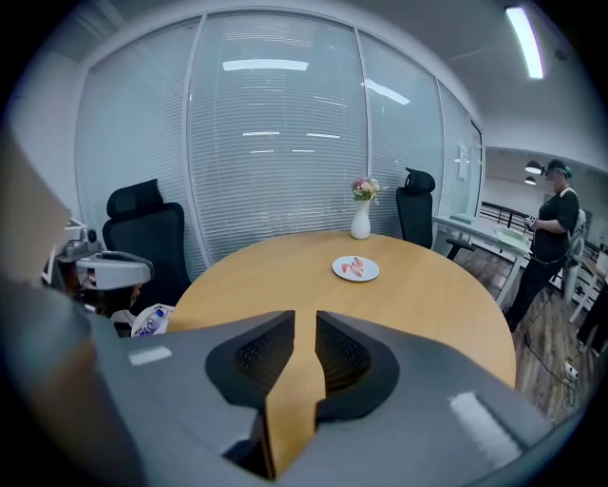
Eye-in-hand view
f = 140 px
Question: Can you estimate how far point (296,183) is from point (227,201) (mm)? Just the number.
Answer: 416

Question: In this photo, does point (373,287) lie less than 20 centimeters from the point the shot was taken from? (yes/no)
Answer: No

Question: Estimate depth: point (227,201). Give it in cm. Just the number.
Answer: 74.5

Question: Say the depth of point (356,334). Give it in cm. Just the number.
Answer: 7.6

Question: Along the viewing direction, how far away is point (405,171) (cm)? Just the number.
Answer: 96.0

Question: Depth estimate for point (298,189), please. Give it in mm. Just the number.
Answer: 826

